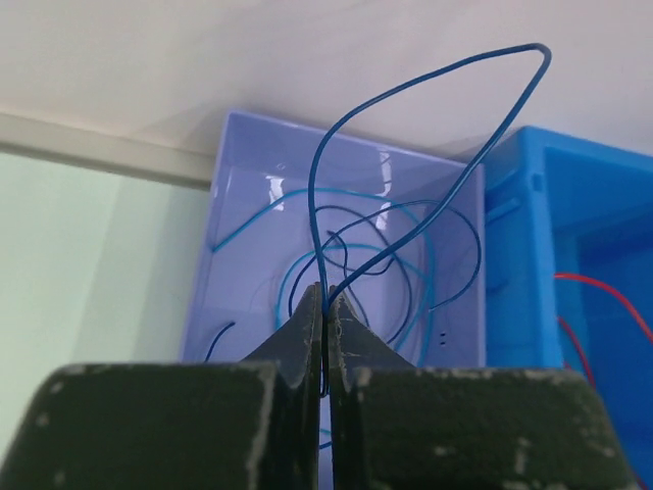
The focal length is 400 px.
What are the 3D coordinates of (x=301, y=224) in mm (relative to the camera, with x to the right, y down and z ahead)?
(-21, -18, 294)

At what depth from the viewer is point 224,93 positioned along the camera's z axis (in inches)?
9.06

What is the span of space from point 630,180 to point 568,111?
0.08 m

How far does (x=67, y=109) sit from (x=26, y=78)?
0.03m

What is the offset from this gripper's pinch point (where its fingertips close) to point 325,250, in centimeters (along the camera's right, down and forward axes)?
(-0.1, -1.6, 14.3)

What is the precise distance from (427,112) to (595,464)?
22.3cm

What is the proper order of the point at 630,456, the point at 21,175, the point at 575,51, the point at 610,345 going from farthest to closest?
the point at 610,345 → the point at 630,456 → the point at 21,175 → the point at 575,51

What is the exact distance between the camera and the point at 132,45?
200 millimetres

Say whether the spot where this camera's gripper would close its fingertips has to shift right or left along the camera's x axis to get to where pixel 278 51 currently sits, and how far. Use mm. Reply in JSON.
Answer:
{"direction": "left", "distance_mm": 24}

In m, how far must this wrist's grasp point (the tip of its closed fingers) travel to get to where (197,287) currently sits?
0.09

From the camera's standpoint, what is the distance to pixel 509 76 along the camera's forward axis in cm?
19.5

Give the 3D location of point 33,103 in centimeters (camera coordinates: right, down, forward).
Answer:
(-19.4, -9.4, 25.8)

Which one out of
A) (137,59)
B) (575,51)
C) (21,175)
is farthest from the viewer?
(21,175)

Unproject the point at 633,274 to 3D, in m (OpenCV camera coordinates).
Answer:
(0.229, 0.020, 0.298)

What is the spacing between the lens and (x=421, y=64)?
19.5 centimetres

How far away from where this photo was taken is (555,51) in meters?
0.18

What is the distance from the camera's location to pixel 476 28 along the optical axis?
0.17 meters

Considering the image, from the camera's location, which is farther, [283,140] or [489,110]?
[283,140]

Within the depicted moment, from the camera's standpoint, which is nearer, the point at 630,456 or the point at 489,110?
the point at 489,110

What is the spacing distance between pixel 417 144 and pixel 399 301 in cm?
11.3

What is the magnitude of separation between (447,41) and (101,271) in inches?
9.50

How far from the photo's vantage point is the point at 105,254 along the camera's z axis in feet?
0.85

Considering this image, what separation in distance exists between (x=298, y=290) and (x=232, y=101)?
0.426 ft

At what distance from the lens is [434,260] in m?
0.30

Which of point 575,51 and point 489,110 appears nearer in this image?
point 575,51

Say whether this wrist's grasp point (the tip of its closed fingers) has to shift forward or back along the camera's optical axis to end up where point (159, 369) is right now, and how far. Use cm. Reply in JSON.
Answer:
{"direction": "back", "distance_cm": 11.5}

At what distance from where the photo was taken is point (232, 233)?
27.9cm
